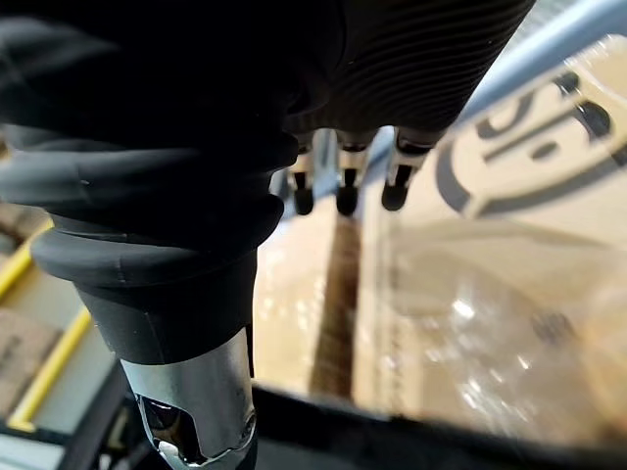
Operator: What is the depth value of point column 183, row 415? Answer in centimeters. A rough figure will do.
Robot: 8
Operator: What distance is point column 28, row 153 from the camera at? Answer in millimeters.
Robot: 45
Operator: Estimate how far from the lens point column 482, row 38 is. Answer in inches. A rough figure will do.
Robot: 2
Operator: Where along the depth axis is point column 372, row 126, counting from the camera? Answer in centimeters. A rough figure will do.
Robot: 9
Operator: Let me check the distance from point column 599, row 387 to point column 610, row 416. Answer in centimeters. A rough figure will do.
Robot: 1
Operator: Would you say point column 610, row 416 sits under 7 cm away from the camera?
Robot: Nope.
